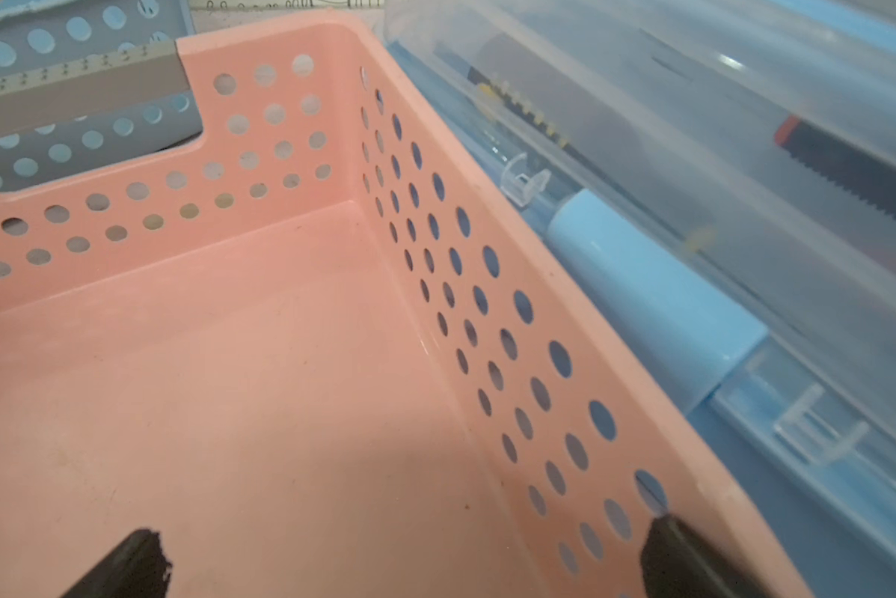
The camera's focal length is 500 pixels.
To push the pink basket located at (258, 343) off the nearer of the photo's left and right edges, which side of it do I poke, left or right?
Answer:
Right
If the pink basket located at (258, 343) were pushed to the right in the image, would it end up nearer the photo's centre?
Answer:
Yes
